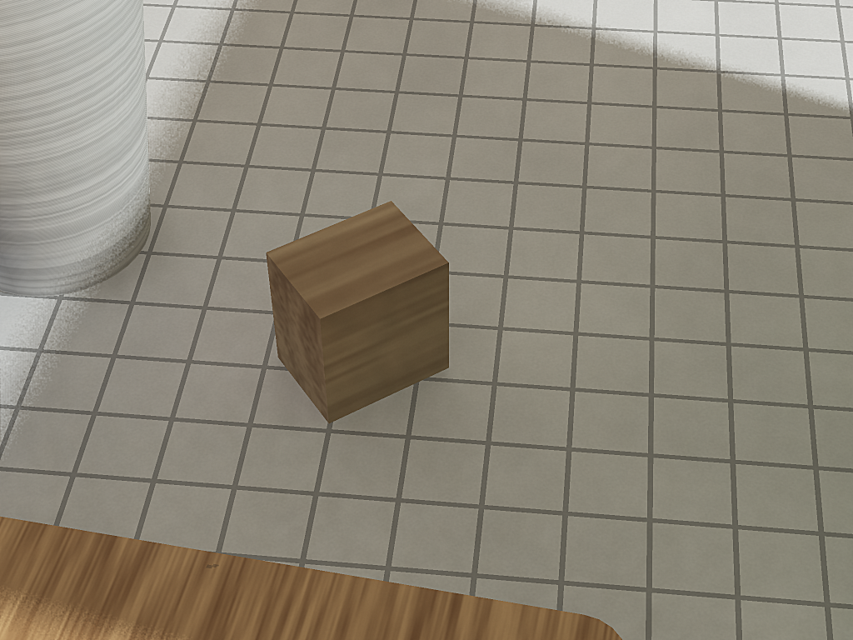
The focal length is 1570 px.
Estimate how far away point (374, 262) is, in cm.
36.3
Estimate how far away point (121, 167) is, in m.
0.390
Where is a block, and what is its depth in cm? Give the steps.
Location: (360, 310)
Edges: (328, 227), (397, 391)
Size in pixels = √((397 − 328)² + (391 − 227)²) = 178 px
Physical size ≈ 4.3 cm
Distance from the camera = focal length × physical size / size in pixels = 1570 × 4.3 / 178 = 37.9 cm
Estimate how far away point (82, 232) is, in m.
0.394
